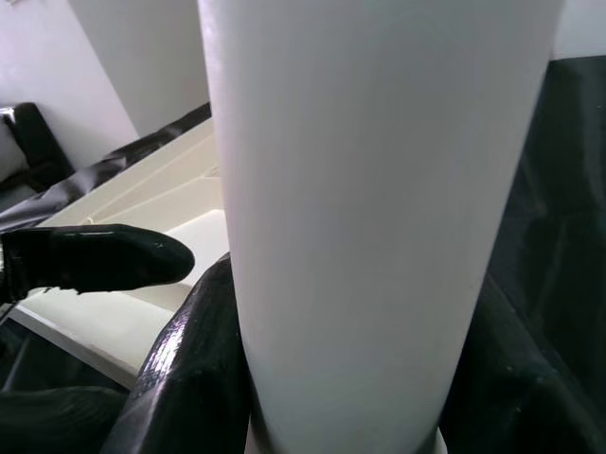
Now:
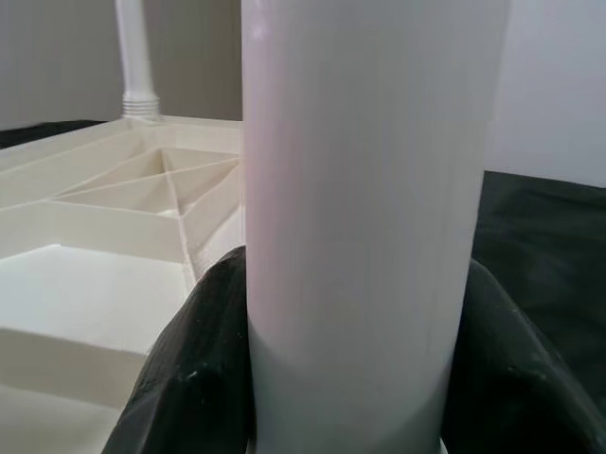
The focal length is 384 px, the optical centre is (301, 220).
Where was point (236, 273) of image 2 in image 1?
on the gripper
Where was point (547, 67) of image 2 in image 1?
out of view
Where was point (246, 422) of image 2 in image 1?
on the gripper
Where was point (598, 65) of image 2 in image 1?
out of view
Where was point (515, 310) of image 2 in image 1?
on the gripper
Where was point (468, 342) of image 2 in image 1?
on the gripper
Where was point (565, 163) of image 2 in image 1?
out of view
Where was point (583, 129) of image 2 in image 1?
out of view
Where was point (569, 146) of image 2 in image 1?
out of view
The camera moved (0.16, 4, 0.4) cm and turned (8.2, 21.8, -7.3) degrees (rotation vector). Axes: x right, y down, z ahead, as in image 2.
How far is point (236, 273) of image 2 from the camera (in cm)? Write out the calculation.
In image 1: it moves with the camera, so can't triangulate
Depth ~ 6.9 cm
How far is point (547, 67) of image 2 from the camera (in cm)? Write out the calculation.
In image 1: out of view, so can't triangulate
Depth ~ 39.4 cm
